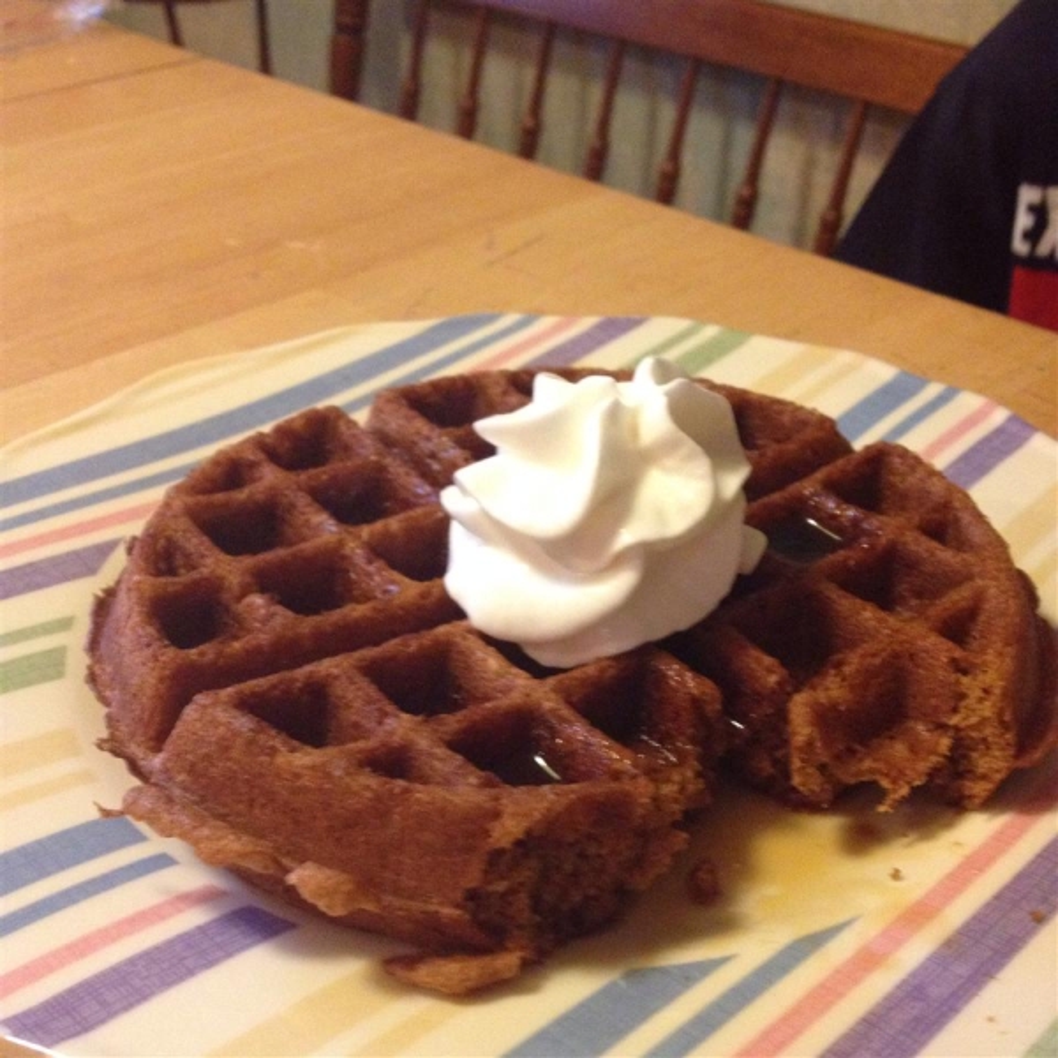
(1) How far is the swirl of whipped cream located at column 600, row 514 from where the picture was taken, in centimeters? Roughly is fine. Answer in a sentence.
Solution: The distance from the camera to the swirl of whipped cream located at column 600, row 514 is 38 centimeters.
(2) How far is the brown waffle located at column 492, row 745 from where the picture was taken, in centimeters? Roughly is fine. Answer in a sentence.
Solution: The distance from the camera to the brown waffle located at column 492, row 745 is 37 centimeters.
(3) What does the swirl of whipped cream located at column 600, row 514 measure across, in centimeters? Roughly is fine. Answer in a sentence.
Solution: A grasp on the swirl of whipped cream located at column 600, row 514 requires a jaw opening of about 6 centimeters.
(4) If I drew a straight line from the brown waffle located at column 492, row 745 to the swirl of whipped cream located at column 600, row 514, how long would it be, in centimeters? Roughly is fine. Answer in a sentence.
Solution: The 3D distance between the brown waffle located at column 492, row 745 and the swirl of whipped cream located at column 600, row 514 comes to 5 centimeters.
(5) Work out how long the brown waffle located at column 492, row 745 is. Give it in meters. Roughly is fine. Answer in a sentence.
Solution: Along its longest axis, the brown waffle located at column 492, row 745 measures 0.17 meters.
